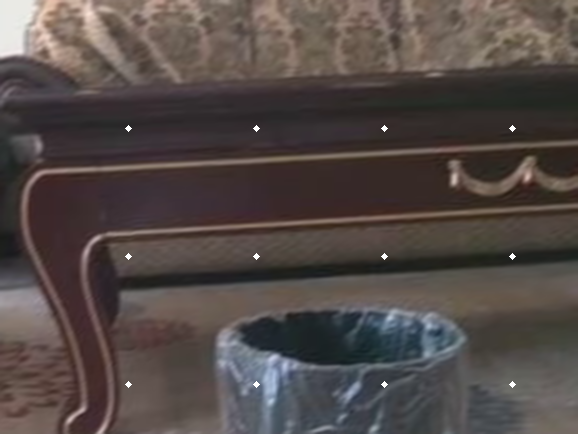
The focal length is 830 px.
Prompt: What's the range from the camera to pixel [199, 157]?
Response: 114.6 centimetres

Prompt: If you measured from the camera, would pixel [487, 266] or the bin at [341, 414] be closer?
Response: the bin at [341, 414]

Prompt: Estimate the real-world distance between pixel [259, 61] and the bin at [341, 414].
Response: 235.8 centimetres

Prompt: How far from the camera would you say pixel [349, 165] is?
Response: 119.6 centimetres

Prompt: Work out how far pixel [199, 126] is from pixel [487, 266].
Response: 161.1 centimetres

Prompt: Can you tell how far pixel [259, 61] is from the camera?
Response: 292.0 centimetres

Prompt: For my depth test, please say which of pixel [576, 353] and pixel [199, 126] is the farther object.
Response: pixel [576, 353]

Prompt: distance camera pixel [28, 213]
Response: 110.7 centimetres

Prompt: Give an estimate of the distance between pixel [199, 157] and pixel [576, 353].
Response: 87.2 centimetres

